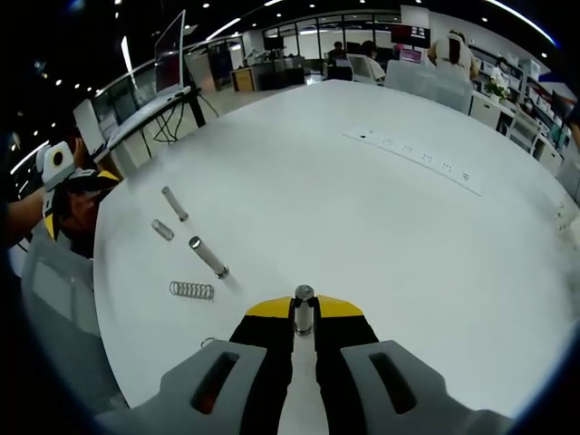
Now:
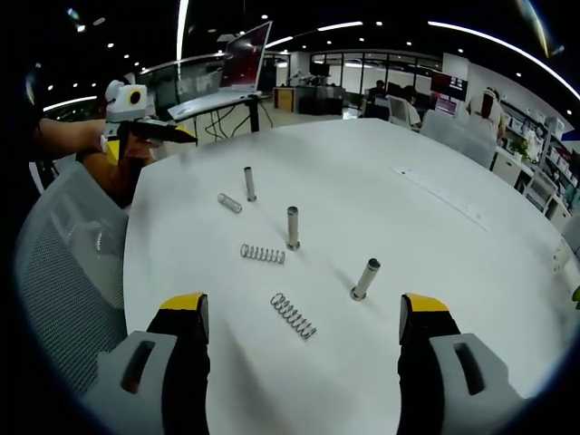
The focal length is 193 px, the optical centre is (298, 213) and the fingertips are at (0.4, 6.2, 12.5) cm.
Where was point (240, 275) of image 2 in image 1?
[176, 317]
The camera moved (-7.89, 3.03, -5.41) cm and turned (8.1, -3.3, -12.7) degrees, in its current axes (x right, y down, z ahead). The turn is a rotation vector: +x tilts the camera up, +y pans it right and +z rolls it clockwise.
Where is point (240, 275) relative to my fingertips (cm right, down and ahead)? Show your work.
Match in image 1: (176, 317)
Lens distortion: too large to triangulate
Depth by eye ≈ 20.1 cm
Right of the camera ≈ -6.5 cm
Down from the camera ≈ 7.0 cm
From the fingertips = (right, down, depth) − fingertips = (-6.5, 7.0, 20.1) − (0.4, 6.2, 12.5) = (-6.9, 0.8, 7.6) cm
Between the fingers? no
